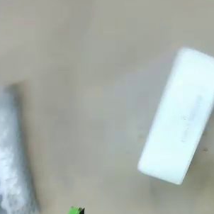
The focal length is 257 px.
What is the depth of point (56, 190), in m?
0.36
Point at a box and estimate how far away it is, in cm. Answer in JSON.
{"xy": [183, 124], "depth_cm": 23.7}
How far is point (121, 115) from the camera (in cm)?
32.3
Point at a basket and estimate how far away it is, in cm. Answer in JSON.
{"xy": [10, 167], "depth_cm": 32.6}
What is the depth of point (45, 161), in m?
0.36
